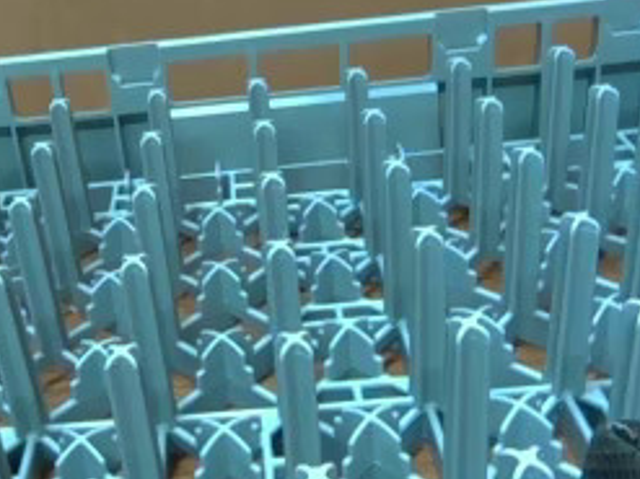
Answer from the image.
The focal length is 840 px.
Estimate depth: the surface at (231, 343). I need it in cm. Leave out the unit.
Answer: 35.6
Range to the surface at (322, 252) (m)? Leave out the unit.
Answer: 0.438
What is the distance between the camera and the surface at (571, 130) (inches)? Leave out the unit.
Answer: 19.6
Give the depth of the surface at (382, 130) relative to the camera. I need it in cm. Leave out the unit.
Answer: 43.2
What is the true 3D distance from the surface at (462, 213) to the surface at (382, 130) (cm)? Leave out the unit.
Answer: 8.7
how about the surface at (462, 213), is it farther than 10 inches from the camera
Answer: Yep.
